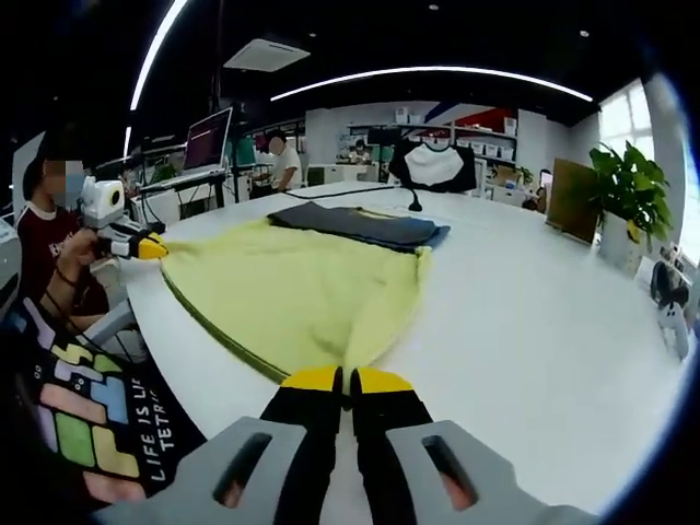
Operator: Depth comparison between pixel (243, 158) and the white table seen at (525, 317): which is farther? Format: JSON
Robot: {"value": "pixel (243, 158)"}
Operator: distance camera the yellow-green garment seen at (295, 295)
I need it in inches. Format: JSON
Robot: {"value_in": 8.5}
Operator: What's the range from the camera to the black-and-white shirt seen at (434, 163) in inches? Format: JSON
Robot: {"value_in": 42.6}
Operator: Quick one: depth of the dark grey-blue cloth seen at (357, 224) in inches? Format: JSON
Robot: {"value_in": 16.5}
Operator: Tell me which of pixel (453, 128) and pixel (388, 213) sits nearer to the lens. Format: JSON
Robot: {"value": "pixel (388, 213)"}
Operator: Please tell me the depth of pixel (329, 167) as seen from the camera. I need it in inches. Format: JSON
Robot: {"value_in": 138.9}
